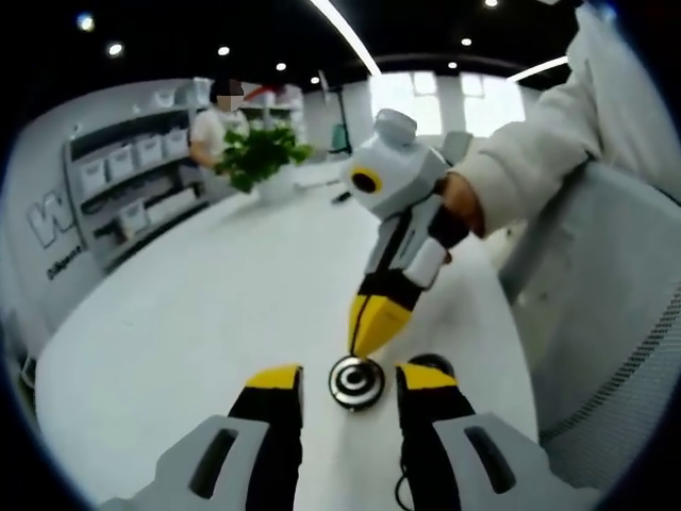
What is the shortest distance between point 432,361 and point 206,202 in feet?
9.390

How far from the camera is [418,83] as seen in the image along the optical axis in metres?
3.681

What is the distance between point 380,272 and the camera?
0.613ft

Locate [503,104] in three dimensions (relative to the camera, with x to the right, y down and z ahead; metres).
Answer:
(3.593, -3.572, 3.253)

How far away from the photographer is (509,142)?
6.46 inches

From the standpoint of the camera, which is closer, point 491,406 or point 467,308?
point 491,406

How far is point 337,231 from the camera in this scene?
450 millimetres

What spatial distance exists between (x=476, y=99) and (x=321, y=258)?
562.1 cm

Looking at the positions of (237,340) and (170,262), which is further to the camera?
(170,262)

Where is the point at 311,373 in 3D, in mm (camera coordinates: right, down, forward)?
(-31, 101, 188)

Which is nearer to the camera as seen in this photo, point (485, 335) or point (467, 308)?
point (485, 335)

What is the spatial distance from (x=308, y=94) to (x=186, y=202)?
3.796 m

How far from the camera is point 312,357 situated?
204 millimetres

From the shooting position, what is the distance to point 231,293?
318 mm

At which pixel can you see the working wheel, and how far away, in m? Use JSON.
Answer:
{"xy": [356, 382], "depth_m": 0.154}

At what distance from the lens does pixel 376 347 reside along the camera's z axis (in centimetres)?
15.3

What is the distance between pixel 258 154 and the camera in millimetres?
647

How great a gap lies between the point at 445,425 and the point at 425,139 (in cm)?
534.9
